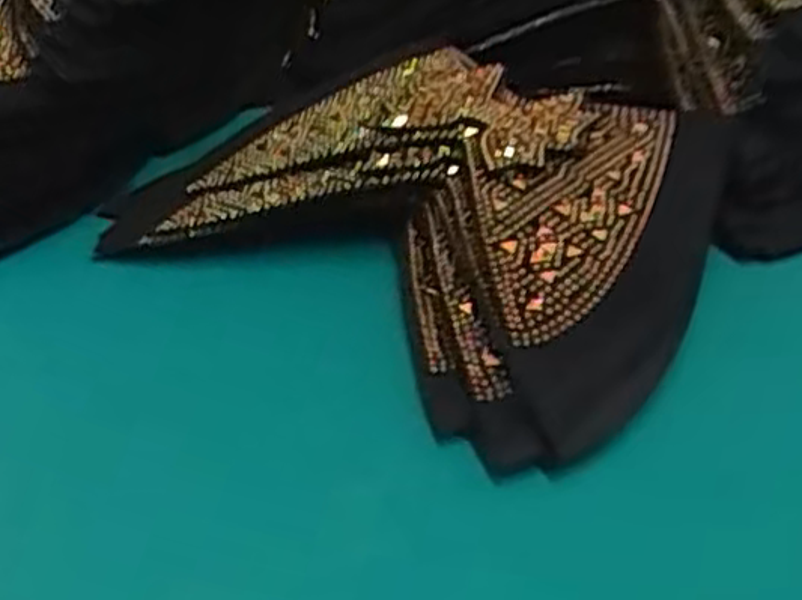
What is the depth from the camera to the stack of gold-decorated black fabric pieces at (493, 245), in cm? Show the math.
Edge pixels: (156, 181), (614, 435)
Actual size parallel to the image plane: about 19.3 cm
Size in pixels = sqrt((614 - 156)^2 + (435 - 181)^2) = 524 px
Focal length: about 1050 px
Depth = focal length * actual size / size in pixels = 1050 * 19.3 / 524 = 38.7 cm
